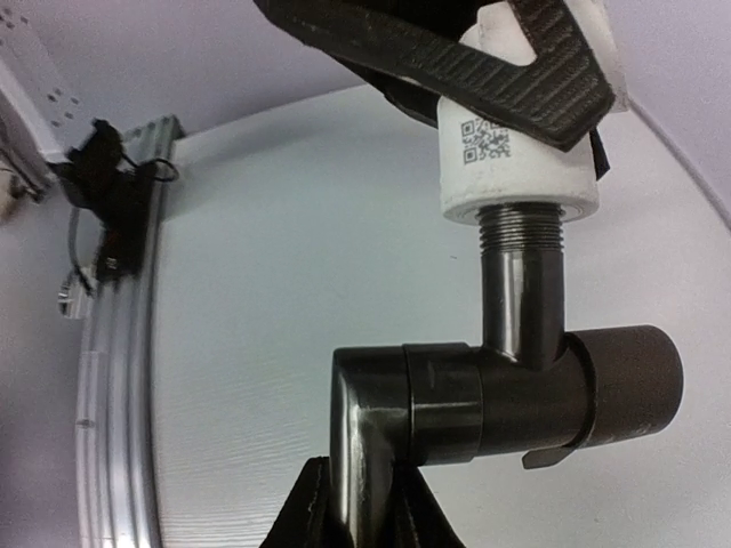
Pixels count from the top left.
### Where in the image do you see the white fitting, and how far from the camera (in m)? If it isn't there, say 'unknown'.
(516, 171), 0.070 metres

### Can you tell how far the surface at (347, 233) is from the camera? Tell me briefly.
Around 0.419 metres.

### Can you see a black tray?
No.

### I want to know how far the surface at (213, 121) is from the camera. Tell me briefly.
It's roughly 0.589 metres from the lens.

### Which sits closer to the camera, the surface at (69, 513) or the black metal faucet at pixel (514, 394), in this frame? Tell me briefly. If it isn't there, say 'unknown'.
That's the black metal faucet at pixel (514, 394).

